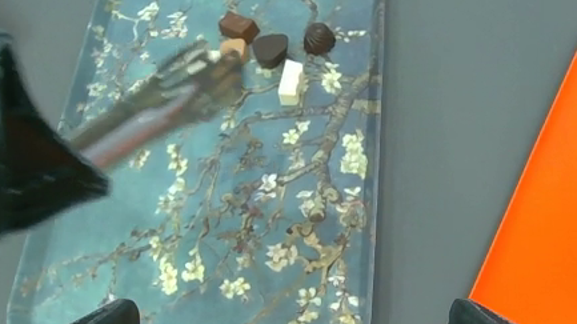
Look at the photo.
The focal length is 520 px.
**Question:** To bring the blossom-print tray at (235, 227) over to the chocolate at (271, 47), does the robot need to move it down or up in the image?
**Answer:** up

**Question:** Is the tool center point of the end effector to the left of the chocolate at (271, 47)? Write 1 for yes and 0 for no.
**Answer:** 0

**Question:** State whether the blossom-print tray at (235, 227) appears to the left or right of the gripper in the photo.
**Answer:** left

